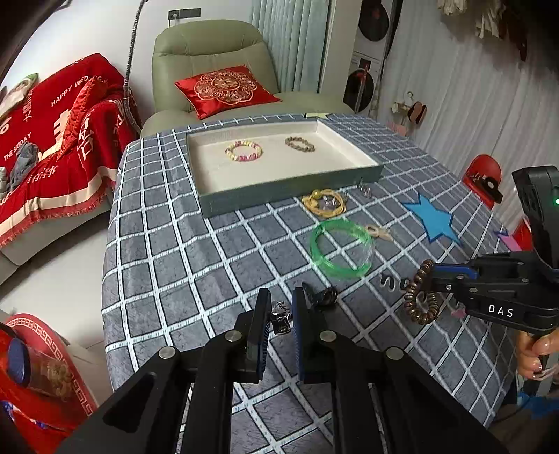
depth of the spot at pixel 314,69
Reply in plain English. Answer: Maybe 103.1 centimeters.
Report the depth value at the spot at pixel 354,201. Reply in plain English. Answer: 29.3 centimeters, roughly.
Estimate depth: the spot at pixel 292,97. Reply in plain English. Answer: Roughly 96.2 centimeters from the viewpoint.
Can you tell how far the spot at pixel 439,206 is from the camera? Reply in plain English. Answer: Maybe 32.3 centimeters.
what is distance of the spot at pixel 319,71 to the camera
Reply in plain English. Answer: 105.1 centimeters from the camera.
